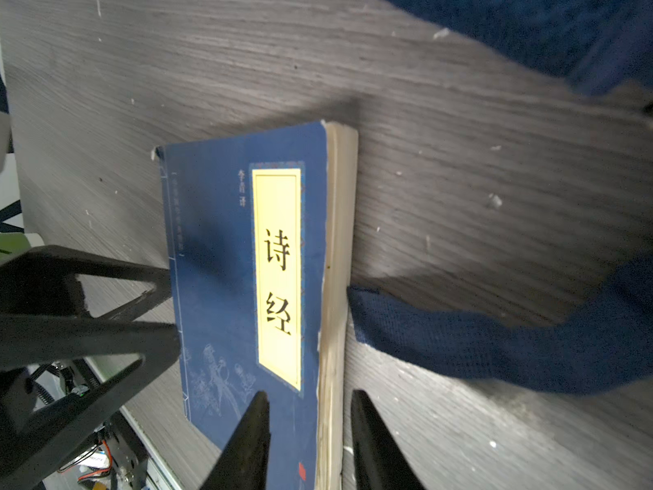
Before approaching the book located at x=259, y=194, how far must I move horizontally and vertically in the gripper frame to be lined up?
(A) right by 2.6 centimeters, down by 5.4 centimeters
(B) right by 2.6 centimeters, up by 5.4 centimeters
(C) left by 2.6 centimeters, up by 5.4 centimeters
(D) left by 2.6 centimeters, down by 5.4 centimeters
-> C
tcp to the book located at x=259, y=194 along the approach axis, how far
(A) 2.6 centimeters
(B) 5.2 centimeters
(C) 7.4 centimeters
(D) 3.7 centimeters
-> B
